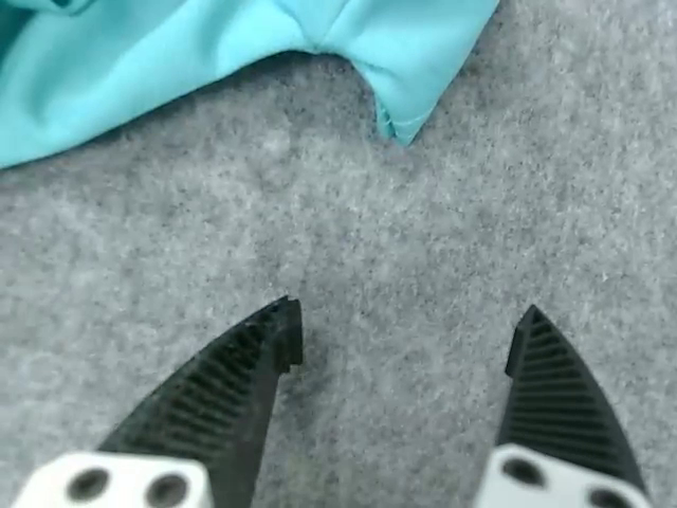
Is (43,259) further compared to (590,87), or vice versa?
(590,87)

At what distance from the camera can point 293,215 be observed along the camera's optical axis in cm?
13.5

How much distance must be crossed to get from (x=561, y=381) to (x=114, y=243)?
0.11m

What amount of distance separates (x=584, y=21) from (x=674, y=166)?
5.7 cm

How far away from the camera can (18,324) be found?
12.1 centimetres

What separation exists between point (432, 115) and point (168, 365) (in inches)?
4.07

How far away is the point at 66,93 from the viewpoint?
0.376 ft

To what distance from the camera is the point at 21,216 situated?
0.399ft

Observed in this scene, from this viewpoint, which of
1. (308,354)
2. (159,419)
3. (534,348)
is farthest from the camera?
(308,354)

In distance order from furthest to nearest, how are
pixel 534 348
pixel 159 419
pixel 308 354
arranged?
pixel 308 354, pixel 534 348, pixel 159 419

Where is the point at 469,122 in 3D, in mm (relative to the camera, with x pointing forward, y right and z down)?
(147, 42, -38)

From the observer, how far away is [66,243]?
12.3cm

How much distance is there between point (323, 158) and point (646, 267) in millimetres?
114

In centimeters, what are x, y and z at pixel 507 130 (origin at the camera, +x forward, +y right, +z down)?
(15.0, 5.4, -3.6)

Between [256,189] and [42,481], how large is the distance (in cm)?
8.3

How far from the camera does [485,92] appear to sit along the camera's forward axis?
14.9cm

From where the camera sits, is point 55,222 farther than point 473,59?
No

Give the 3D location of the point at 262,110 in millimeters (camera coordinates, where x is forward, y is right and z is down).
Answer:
(134, -19, -38)

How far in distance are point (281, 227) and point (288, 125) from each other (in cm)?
2.9

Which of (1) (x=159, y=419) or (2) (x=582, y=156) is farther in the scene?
(2) (x=582, y=156)

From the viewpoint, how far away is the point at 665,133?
0.16 metres

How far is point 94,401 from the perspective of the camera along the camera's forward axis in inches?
4.85

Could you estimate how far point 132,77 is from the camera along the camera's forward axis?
0.12 metres
